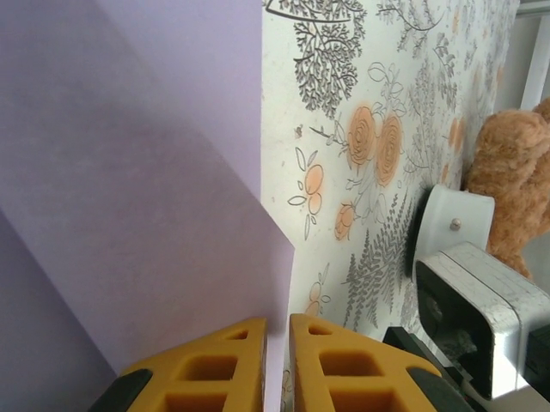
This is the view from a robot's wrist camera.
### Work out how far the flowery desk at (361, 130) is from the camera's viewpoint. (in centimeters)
About 15.3 cm from the camera.

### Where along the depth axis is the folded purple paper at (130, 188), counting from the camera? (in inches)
Roughly 2.6 in from the viewpoint.

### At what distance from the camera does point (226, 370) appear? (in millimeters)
Approximately 64 mm.

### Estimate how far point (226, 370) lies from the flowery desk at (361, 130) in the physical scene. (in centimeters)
Best guess: 12.1 cm.

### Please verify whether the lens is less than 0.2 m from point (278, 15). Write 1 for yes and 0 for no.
1

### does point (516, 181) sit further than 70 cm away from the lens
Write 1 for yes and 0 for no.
0

